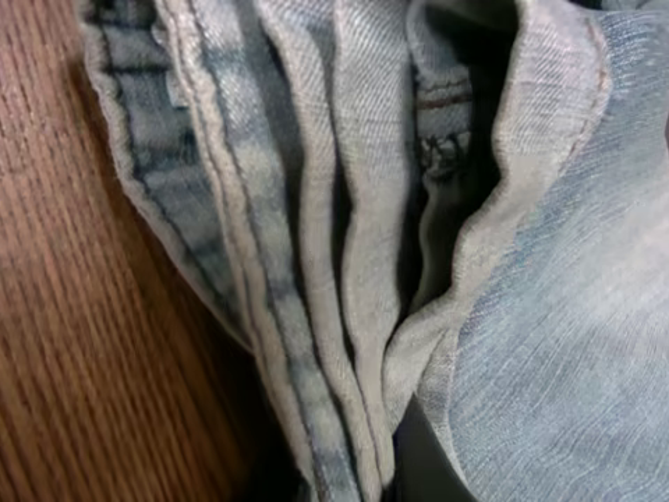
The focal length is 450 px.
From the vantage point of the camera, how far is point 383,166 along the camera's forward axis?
0.333 feet

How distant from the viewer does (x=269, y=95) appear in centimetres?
9.4

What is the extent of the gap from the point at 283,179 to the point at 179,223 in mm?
26

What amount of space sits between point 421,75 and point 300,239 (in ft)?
0.162

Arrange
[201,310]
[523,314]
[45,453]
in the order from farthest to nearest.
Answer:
[523,314] → [201,310] → [45,453]

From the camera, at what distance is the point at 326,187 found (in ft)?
0.312

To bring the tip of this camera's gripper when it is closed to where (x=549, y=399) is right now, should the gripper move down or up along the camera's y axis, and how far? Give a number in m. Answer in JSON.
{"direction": "down", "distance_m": 0.019}

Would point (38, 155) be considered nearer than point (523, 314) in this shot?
Yes

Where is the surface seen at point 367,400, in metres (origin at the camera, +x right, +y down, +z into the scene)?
(0.006, 0.028, 0.085)

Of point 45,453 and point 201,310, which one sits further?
point 201,310

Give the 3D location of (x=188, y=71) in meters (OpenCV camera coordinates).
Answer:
(-0.029, -0.035, 0.090)

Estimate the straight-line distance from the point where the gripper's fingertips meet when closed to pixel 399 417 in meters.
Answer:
0.020

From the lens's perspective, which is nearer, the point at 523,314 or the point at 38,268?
the point at 38,268

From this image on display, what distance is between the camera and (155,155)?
0.330 ft

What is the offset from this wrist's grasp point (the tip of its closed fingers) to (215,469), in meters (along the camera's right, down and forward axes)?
(-0.031, 0.016, 0.009)

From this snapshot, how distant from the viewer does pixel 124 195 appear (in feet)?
0.338

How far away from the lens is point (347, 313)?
90 millimetres

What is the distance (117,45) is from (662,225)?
8.50 inches

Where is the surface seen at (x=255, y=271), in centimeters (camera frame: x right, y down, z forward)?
(-1.5, 0.4, 9.1)

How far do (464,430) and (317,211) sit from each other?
0.084 metres

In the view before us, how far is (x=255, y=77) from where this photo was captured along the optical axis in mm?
94

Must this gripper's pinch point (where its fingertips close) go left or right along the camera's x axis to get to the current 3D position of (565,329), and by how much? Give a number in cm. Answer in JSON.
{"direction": "right", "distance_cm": 8.1}

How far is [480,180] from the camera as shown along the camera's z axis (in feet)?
0.344

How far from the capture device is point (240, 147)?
91mm

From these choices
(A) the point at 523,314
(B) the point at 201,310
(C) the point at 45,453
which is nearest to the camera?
(C) the point at 45,453

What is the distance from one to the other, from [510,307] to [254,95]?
0.100 metres
